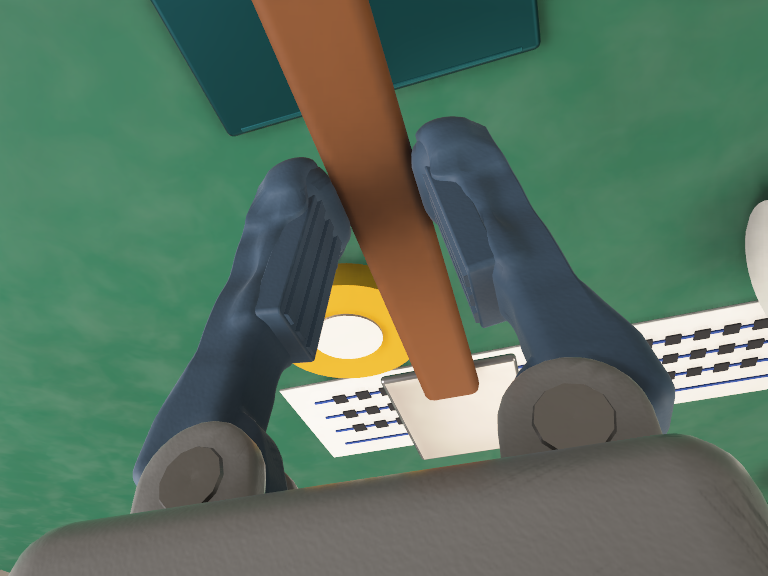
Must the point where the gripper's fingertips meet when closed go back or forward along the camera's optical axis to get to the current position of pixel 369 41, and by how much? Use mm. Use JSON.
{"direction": "back", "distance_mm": 28}

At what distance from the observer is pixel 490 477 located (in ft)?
0.158

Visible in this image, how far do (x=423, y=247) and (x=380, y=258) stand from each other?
0.034 ft

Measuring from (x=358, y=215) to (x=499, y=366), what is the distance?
0.078 m

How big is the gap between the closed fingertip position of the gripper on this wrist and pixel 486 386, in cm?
8.9

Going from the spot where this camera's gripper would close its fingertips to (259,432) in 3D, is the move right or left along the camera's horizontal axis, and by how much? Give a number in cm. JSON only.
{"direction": "left", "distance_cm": 1.7}

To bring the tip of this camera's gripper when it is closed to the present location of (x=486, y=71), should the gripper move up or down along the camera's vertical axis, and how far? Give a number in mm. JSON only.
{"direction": "up", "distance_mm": 95}

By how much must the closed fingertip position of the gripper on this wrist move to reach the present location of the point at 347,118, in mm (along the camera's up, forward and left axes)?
(9, -18, 6)

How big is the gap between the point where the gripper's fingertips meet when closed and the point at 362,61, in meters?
0.031

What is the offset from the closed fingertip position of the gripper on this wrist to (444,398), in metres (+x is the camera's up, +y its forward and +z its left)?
(-0.059, 0.056, -0.021)

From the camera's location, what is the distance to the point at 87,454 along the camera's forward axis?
2.045ft

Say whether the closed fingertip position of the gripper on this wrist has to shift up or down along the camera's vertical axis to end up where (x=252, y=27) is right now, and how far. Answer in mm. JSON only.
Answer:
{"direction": "up", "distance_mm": 106}

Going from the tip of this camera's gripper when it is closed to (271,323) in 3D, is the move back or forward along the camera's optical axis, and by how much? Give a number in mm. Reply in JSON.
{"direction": "back", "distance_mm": 26}

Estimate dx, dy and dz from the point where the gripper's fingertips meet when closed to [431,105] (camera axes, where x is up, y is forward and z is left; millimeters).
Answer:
(81, 195, -28)

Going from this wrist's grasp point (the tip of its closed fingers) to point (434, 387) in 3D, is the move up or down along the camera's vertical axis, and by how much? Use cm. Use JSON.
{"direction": "down", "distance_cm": 5.4}

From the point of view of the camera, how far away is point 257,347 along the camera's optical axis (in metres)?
0.093

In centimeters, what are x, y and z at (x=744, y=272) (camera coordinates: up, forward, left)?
(1.2, 42.5, -27.8)

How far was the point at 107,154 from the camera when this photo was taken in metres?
0.335

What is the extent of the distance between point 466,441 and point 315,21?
0.533ft

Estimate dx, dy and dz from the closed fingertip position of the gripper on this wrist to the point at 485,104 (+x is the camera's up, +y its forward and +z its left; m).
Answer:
(0.082, 0.195, -0.059)
